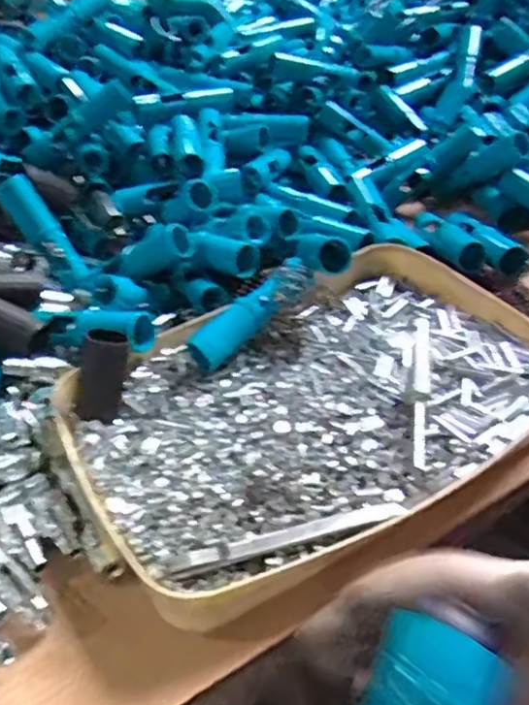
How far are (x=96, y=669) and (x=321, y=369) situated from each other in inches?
9.70

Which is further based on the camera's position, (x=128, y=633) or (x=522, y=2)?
(x=522, y=2)

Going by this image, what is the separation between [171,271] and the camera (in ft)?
1.846

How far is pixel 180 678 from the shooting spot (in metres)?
0.358

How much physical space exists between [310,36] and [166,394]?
0.630m

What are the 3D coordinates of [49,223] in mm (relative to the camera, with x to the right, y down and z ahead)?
(-198, -119, 580)

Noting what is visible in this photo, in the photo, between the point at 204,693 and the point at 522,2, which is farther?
the point at 522,2

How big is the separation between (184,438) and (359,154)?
0.495 m

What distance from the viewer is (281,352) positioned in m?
0.499

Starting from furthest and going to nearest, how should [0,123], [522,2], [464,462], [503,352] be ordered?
[522,2] > [0,123] > [503,352] > [464,462]

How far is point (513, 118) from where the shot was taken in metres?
0.787

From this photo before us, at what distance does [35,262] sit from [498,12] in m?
0.779

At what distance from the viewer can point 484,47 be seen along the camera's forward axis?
924 mm

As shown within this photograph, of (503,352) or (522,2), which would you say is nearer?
(503,352)

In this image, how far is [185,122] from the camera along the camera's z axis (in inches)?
26.91

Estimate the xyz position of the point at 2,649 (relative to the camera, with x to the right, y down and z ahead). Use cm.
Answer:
(-14.2, 16.0, 35.4)

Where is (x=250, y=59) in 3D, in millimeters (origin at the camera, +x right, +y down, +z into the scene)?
(-17, -359, 765)

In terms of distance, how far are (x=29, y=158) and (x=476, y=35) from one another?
65.6 centimetres

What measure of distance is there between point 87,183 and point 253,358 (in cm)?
28.8

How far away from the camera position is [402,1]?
1.014 meters

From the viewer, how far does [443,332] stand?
0.512 m

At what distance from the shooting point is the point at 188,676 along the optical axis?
35.9cm

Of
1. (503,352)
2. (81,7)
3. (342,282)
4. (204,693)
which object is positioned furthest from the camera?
(81,7)
